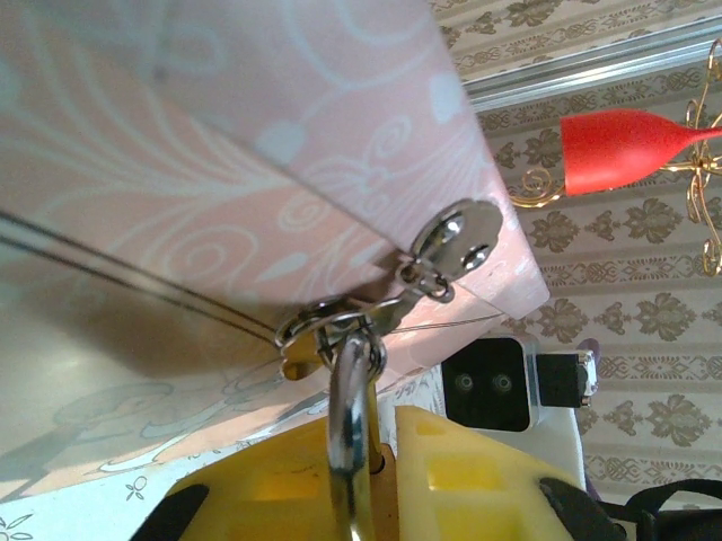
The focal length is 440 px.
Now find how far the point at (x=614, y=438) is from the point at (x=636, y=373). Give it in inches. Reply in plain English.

As the crow flies, the point at (x=636, y=373) to the point at (x=614, y=438) is 3.9 in.

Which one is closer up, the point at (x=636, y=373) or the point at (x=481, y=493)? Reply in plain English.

Comparing the point at (x=636, y=373) with the point at (x=481, y=493), the nearer to the camera is the point at (x=481, y=493).

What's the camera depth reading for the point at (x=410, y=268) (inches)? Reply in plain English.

The depth at the point at (x=410, y=268) is 3.0 in.

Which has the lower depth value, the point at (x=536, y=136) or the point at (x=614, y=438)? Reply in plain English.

Of the point at (x=536, y=136) and the point at (x=614, y=438), nearest the camera position is the point at (x=614, y=438).

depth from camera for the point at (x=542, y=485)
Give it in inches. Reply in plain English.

The camera is separated from the point at (x=542, y=485) by 2.4 in.

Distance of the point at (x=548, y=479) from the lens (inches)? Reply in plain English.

The distance between the camera and the point at (x=548, y=479) comes out to 2.5 in.

